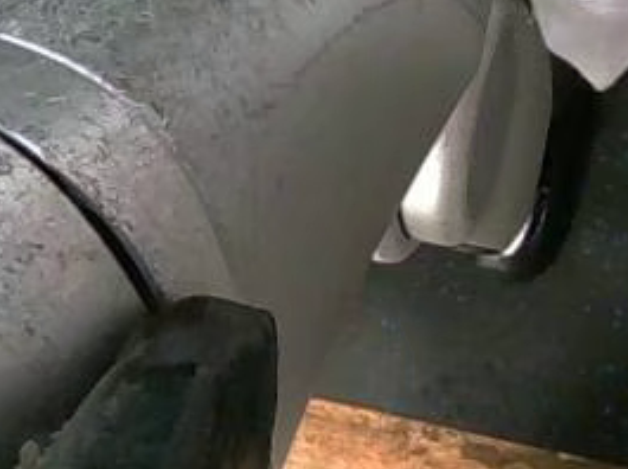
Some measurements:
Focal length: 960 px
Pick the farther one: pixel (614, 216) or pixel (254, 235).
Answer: pixel (614, 216)
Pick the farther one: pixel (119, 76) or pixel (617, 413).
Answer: pixel (617, 413)
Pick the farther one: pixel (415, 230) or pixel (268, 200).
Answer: pixel (415, 230)
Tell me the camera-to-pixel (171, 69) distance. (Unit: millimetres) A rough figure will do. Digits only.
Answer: 118
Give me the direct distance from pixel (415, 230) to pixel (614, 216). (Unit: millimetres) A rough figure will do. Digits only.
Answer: 366
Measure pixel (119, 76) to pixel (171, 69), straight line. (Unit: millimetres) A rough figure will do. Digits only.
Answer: 8
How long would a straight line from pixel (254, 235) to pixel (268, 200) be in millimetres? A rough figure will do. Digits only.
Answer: 7
